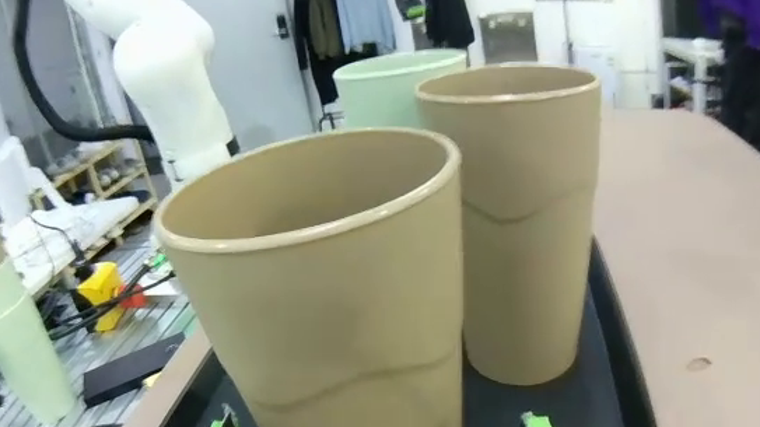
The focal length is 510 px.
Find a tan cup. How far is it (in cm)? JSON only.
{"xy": [312, 249], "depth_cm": 10.3}
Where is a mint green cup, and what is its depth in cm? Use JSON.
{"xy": [377, 86], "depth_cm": 27.8}
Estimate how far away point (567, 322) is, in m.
0.247
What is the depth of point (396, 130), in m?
0.159
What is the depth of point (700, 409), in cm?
22.8
